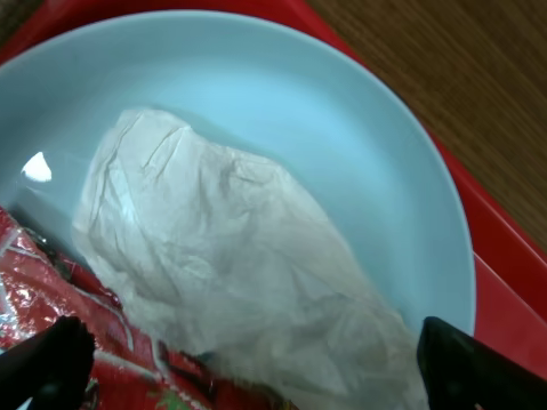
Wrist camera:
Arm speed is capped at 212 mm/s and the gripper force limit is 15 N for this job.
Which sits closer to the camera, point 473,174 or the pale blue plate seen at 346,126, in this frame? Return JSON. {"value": "pale blue plate seen at 346,126"}
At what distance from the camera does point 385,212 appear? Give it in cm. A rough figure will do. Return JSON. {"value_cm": 14}
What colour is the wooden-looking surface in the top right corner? The surface is brown.
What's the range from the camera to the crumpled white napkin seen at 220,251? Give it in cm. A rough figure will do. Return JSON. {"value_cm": 13}
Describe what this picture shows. A crumpled white tissue or napkin and a shiny red packet lie on a plate, which sits on a tray over a wood-grain surface, with dark gripper tips at the lower edges.
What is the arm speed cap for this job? 212 mm/s
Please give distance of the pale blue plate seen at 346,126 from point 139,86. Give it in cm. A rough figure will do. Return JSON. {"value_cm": 7}
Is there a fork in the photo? No, there is no fork in view.
